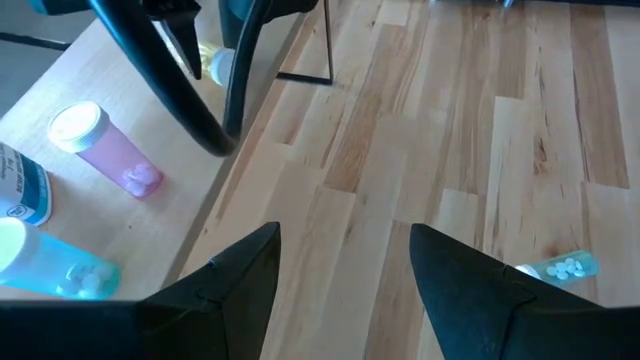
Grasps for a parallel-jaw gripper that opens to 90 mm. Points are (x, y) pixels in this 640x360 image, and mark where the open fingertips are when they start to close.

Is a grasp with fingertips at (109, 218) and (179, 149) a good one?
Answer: No

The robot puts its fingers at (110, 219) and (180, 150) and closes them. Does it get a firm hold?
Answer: No

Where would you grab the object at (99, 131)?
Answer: [[77, 187], [147, 126]]

